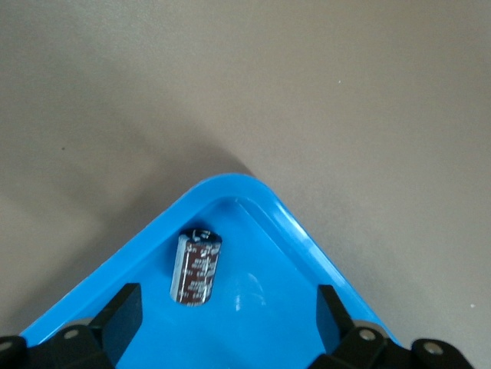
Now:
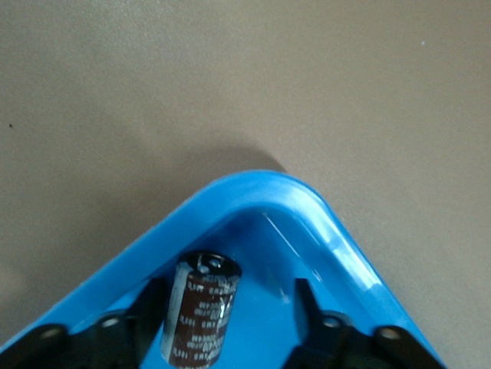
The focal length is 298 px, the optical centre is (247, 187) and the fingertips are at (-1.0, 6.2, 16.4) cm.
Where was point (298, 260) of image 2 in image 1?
[261, 232]
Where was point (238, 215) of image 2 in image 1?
[218, 203]
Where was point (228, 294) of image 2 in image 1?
[213, 254]
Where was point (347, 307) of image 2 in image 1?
[298, 265]
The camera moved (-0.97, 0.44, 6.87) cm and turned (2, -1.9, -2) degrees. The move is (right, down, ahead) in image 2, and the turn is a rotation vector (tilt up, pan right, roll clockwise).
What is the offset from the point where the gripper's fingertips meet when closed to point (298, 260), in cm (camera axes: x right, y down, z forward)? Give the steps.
In image 1: (261, 232)
Lens distortion: small
Corrected for the turn = (261, 232) rotated by (-2, 1.9, 2) degrees = (269, 243)
Disparity in x = 269 - 298 = -29 px
Pixels from centre = 269 - 247 = 22 px
Depth = (focal length * move right - pixels from centre * move ahead) / disparity = (298 * (-0.97) - 22 * 6.87) / (-29) = (-289.06 - 151.14) / (-29) = -440.2 / (-29) = 15.2 cm
Right of the camera = (x - centre x) * depth / focal length = (298 - 247) * 15.2 / 298 = 2.6 cm
Down from the camera = (y - centre y) * depth / focal length = (260 - 187) * 15.2 / 298 = 3.7 cm
Offset = (right, down, depth) - fingertips = (2.6, 3.7, 15.2) - (-1.0, 6.2, 16.4) = (3.6, -2.5, -1.2) cm
Between the fingers? no
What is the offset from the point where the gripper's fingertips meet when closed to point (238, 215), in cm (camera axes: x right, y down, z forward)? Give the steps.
In image 1: (218, 203)
Lens distortion: small
Corrected for the turn = (218, 203) rotated by (-2, 1.9, 2) degrees = (227, 213)
Disparity in x = 227 - 238 = -11 px
Pixels from centre = 227 - 247 = -20 px
Depth = (focal length * move right - pixels from centre * move ahead) / disparity = (298 * (-0.97) - (-20) * 6.87) / (-11) = (-289.06 - (-137.4)) / (-11) = -151.66 / (-11) = 13.8 cm
Right of the camera = (x - centre x) * depth / focal length = (238 - 247) * 13.8 / 298 = -0.4 cm
Down from the camera = (y - centre y) * depth / focal length = (215 - 187) * 13.8 / 298 = 1.3 cm
Offset = (right, down, depth) - fingertips = (-0.4, 1.3, 13.8) - (-1.0, 6.2, 16.4) = (0.6, -4.9, -2.6) cm
Between the fingers? no
